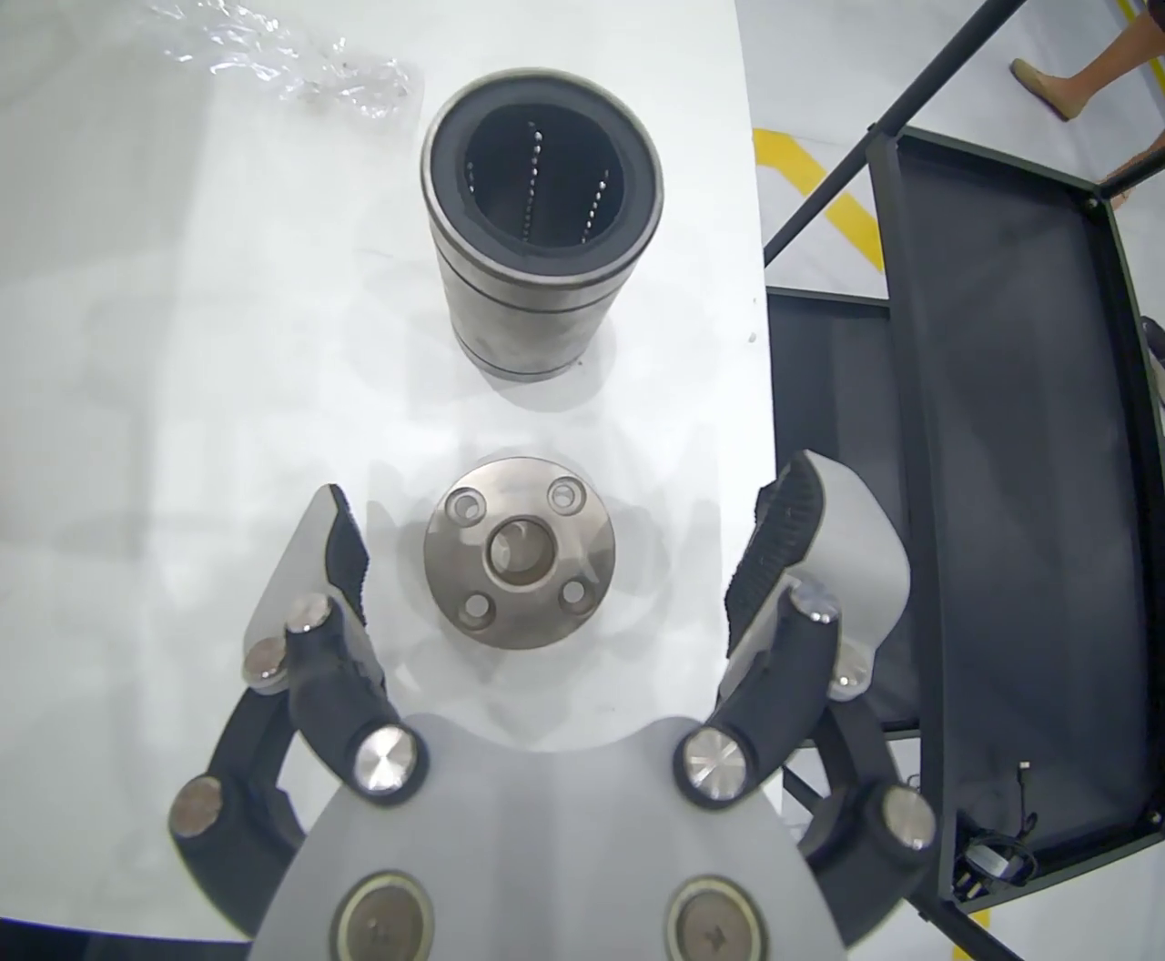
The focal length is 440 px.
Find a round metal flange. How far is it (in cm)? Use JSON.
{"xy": [519, 552], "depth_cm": 12.3}
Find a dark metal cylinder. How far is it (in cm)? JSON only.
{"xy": [535, 226], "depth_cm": 13.1}
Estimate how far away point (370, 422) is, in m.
0.147
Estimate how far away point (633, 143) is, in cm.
9.3
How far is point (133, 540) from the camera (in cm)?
13.4
